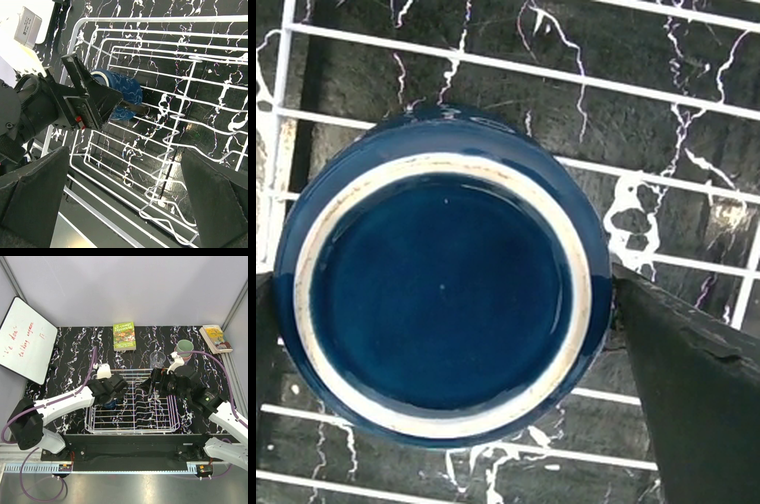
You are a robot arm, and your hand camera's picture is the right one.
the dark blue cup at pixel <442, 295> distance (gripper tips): 1.7 cm
